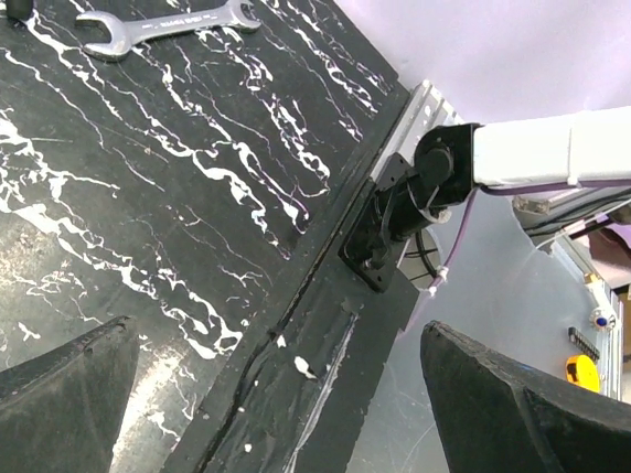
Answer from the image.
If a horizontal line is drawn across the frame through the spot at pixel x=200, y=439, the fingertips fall above it.
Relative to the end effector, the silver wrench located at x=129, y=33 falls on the left.
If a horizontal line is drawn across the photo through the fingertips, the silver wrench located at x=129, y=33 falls above it.
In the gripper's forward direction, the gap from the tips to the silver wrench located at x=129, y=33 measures 0.367 m.
